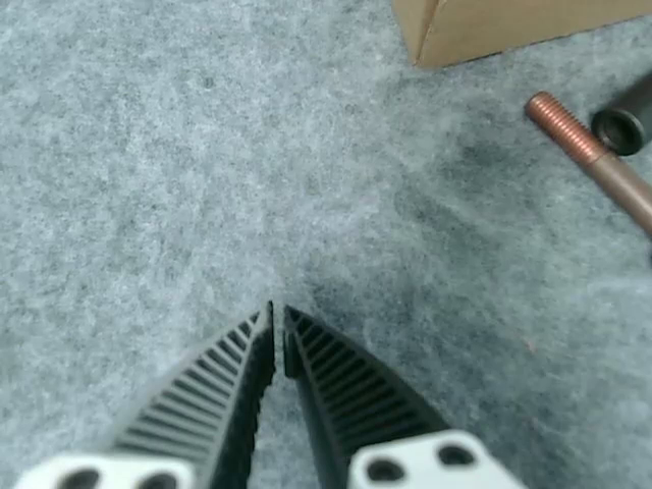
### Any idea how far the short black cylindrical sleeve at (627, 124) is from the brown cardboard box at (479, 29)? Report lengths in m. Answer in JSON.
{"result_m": 0.056}

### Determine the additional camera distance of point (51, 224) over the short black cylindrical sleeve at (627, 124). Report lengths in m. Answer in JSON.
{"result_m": 0.023}

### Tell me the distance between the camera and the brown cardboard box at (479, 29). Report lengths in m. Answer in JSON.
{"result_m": 0.153}

